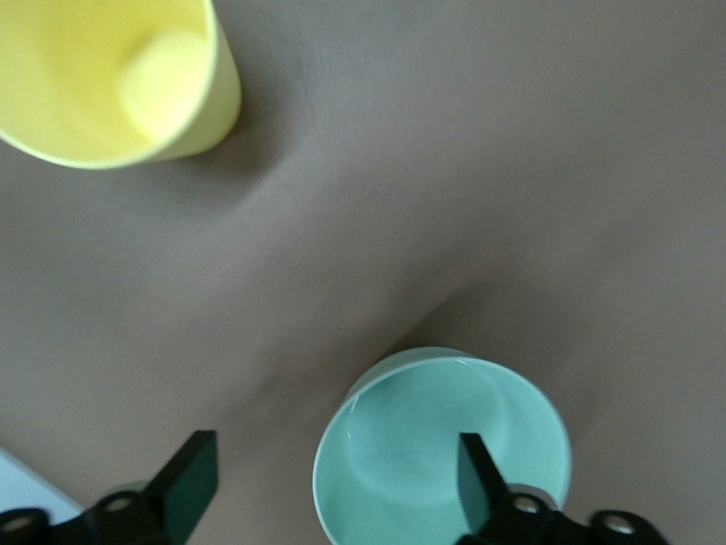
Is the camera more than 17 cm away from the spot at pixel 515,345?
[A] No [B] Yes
B
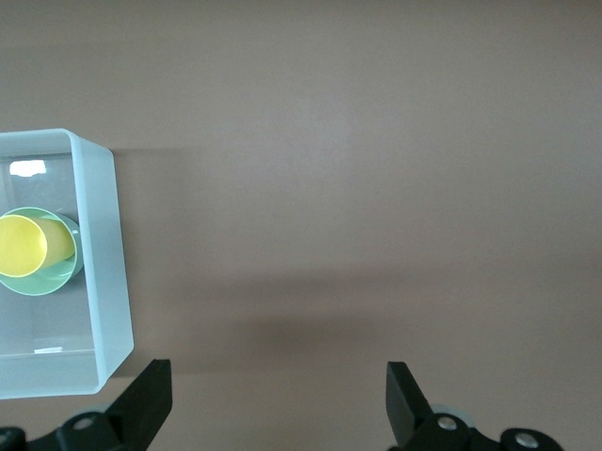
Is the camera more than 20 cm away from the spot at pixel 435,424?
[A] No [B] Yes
A
